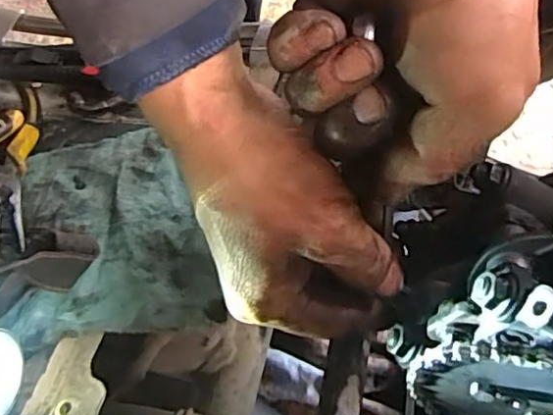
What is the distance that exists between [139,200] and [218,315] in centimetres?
8.4

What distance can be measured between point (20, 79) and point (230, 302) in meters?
0.305

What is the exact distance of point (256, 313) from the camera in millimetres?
248

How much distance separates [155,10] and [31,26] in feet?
1.199

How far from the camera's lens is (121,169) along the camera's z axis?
14.77 inches

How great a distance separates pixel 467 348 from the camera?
215 millimetres

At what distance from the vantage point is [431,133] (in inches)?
7.72

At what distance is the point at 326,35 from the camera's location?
0.620 ft

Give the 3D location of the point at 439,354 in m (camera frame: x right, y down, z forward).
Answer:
(0.058, 0.050, 0.224)

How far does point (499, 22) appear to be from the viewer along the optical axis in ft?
0.549

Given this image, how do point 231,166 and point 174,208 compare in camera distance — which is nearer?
point 231,166

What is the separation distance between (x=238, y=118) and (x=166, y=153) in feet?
0.568

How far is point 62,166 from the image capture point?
0.390 m

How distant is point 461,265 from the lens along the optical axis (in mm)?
268

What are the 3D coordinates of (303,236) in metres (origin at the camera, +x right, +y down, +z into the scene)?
(0.010, 0.010, 0.224)

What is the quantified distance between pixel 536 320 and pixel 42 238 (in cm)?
25.6

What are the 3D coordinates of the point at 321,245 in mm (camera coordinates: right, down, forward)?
(16, 13, 225)

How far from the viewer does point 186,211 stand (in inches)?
14.78

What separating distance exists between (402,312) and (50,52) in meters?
0.338
